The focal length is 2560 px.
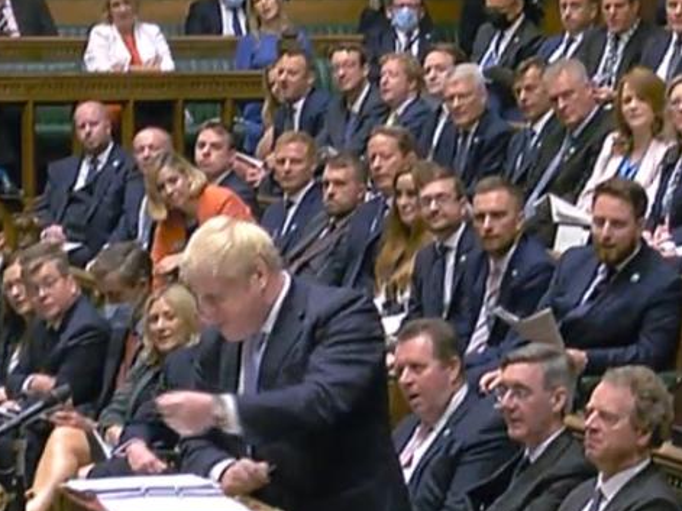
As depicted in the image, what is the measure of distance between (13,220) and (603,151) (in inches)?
111

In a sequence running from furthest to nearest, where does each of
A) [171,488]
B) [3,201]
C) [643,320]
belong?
[3,201] > [643,320] > [171,488]

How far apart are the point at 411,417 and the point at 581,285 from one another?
3.97 feet

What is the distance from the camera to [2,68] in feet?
39.1

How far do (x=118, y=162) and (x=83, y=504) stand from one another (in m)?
6.21

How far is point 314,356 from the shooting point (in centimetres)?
461

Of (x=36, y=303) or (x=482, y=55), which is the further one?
(x=482, y=55)

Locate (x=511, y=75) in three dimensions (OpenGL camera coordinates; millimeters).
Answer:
(730, 767, -10955)

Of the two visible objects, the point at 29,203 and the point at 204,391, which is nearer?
the point at 204,391

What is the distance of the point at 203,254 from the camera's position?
4.49 m

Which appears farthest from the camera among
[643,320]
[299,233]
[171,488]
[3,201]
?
[3,201]

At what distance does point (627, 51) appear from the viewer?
1040 centimetres

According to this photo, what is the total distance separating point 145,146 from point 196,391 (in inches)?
204

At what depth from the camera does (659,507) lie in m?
5.15

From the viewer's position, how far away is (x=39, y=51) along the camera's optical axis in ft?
39.6

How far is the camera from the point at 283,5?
12.5 meters

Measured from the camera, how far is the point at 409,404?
6.83 metres

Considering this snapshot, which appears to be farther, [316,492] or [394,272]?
[394,272]

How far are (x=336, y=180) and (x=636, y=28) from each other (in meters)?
2.09

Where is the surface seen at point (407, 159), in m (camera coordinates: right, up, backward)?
(0.23, 0.33, -8.86)

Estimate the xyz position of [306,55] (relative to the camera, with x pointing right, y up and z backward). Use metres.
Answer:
(-0.15, 0.87, -11.14)

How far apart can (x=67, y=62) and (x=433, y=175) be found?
4382 mm

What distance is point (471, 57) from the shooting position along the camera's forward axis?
12213mm
